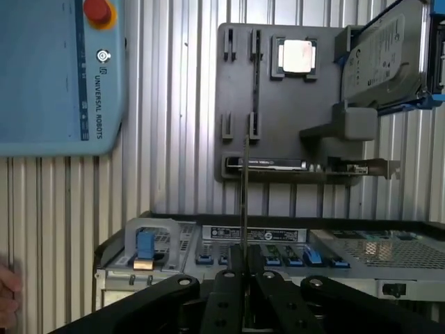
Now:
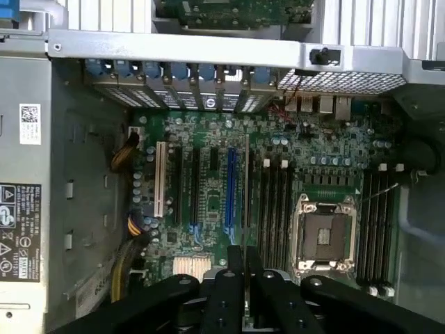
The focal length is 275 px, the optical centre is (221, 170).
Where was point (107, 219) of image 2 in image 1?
out of view
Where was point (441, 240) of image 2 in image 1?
out of view
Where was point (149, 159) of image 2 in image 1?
hidden
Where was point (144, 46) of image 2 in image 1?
hidden
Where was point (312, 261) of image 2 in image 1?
out of view
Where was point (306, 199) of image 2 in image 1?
hidden
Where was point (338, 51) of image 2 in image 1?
[403, 284]
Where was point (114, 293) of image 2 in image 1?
out of view
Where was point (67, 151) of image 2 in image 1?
out of view
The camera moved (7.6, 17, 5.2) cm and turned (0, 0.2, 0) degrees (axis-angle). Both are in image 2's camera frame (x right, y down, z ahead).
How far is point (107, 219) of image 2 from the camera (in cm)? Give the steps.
Match in image 1: out of view, so can't triangulate
Estimated depth ≈ 27.2 cm
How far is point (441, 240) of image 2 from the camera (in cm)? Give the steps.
Match in image 1: out of view, so can't triangulate
Estimated depth ≈ 27.0 cm
